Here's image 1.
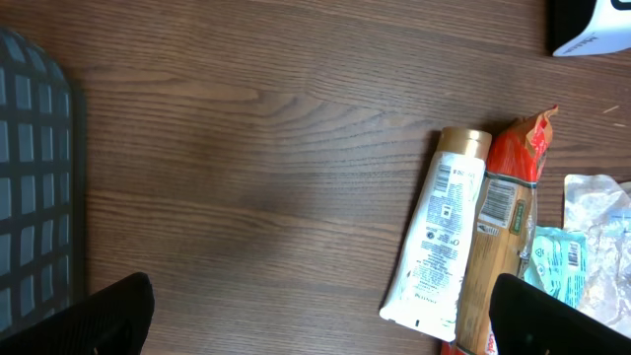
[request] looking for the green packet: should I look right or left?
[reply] right
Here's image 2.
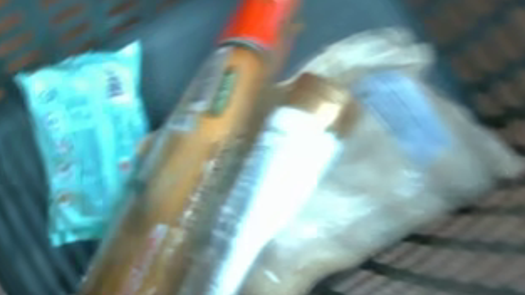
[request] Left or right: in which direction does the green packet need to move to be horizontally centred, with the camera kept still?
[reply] right
